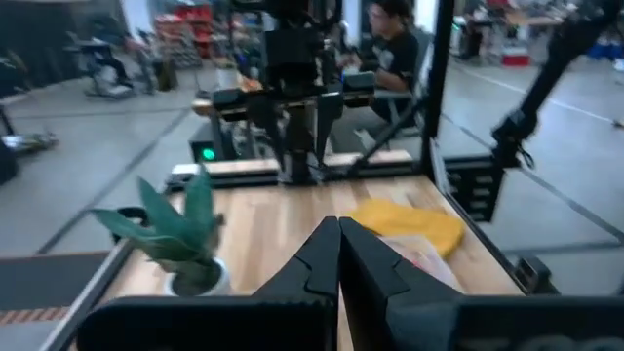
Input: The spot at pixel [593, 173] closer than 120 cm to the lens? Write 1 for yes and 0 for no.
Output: 0
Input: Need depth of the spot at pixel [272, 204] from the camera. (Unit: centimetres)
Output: Roughly 80.9 cm from the viewpoint.
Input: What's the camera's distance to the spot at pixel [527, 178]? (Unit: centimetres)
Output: 261.3 cm or so.
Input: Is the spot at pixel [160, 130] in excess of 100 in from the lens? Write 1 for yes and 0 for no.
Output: 1
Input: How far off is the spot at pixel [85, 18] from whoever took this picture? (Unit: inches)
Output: Somewhere near 193.6 in.
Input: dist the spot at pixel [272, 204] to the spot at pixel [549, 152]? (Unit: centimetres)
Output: 326.4 cm or so.
